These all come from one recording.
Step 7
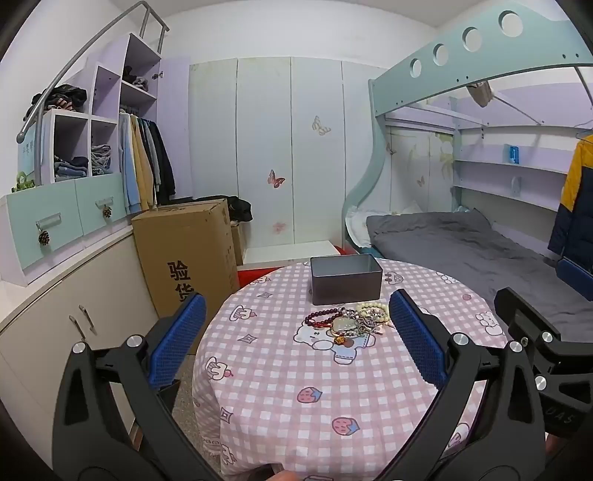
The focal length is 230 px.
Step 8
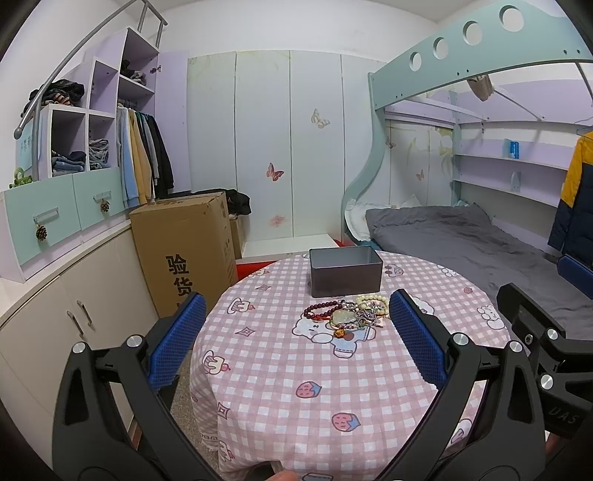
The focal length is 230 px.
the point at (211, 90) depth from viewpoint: 1348 mm
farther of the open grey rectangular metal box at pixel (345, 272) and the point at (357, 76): the point at (357, 76)
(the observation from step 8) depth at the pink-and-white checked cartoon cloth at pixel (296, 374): 258 mm
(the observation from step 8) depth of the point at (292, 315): 385 mm
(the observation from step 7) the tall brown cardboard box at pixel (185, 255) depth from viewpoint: 937 mm
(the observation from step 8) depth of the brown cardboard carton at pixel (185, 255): 940 mm
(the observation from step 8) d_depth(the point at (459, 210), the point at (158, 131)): 235 mm
